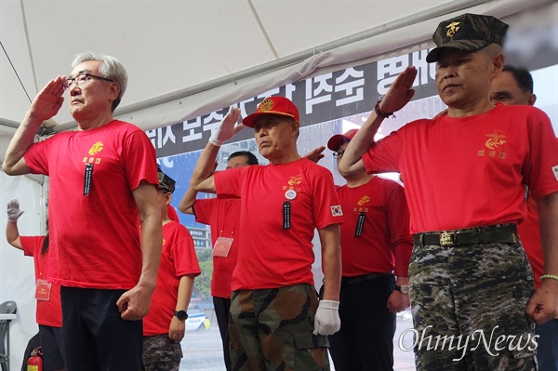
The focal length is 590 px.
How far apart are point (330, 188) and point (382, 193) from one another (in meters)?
0.57

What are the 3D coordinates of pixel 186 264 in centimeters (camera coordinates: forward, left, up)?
(324, 51, -43)

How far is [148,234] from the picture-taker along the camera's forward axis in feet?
6.78

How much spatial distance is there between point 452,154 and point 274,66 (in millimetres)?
2028

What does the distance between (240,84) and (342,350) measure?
1.83 m

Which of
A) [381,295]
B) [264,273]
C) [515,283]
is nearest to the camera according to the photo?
[515,283]

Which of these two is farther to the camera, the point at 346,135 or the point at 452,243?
the point at 346,135

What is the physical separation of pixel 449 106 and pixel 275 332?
1141mm

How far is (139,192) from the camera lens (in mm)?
2094

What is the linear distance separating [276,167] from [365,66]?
3.21ft

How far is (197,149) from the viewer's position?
4.29 metres

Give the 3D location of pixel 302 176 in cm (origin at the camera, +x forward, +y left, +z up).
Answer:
(266, -11, 4)

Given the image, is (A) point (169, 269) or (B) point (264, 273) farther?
(A) point (169, 269)

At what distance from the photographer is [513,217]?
5.79 ft

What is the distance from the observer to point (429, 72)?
311 cm

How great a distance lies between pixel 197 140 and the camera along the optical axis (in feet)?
14.0

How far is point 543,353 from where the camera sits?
2.24 m

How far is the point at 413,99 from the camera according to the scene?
3.19 meters

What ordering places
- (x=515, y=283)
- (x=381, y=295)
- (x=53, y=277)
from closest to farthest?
(x=515, y=283) < (x=53, y=277) < (x=381, y=295)

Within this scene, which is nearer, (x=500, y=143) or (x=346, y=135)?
(x=500, y=143)

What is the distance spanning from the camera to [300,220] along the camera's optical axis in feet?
8.48

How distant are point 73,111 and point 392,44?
67.7 inches

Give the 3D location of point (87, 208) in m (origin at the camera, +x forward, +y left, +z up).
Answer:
(2.04, 0.66, -0.08)
